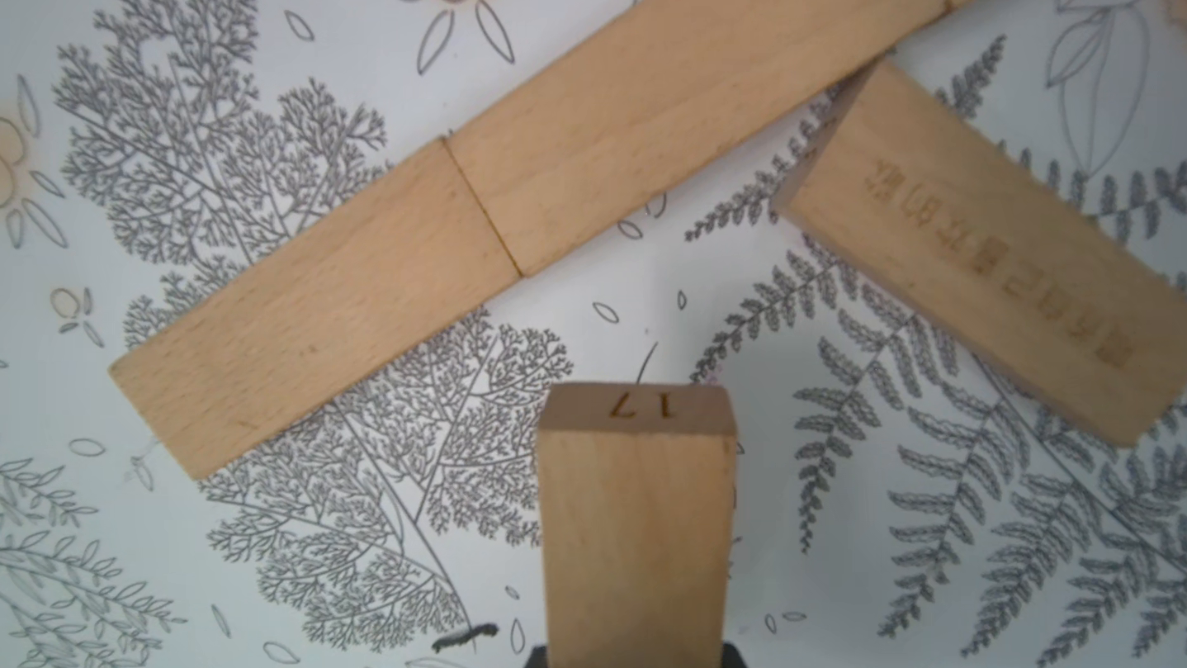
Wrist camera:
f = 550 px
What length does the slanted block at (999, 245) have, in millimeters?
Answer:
77 millimeters
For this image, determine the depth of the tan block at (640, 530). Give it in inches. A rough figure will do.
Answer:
3 inches
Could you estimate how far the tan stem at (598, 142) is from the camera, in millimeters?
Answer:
88 millimeters
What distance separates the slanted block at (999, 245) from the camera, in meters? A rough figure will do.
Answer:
0.09 meters
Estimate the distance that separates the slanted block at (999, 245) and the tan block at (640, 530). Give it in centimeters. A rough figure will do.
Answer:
7 centimeters
